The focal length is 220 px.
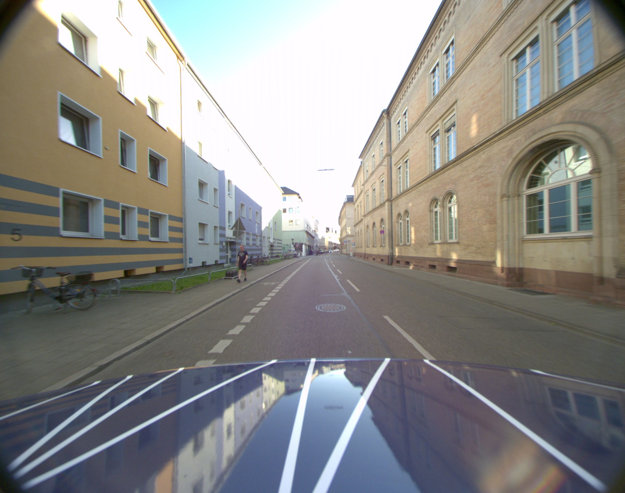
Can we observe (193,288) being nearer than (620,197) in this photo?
No

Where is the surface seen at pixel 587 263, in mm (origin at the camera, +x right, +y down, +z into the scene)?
(7602, 411, 6102)

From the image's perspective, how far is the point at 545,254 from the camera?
7.20m

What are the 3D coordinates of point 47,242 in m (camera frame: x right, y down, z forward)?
(-7.22, -0.18, 5.95)

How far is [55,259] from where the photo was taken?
6138 mm

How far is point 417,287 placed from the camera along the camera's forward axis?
9.19 meters

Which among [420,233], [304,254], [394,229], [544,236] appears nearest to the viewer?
[544,236]

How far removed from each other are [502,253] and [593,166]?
3556 mm

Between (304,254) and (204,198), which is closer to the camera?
(204,198)

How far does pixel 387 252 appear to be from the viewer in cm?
2021

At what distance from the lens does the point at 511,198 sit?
8.01 metres

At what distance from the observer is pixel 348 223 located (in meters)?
54.0

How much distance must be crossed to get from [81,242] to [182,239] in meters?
5.21

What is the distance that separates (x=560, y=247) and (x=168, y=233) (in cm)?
1547

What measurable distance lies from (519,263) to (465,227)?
9.60 ft

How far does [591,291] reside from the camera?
5.97 m

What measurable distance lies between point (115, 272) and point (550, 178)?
1516 cm

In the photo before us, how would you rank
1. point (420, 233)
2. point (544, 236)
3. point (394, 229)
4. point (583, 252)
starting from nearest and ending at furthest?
point (583, 252) < point (544, 236) < point (420, 233) < point (394, 229)

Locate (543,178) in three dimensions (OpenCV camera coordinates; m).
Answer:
(7.58, -2.34, 7.23)

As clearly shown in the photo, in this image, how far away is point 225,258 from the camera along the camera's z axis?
1729 centimetres

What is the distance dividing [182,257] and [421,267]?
14.6 meters

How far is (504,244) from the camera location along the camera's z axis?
26.9 ft

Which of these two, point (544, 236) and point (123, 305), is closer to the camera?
point (123, 305)
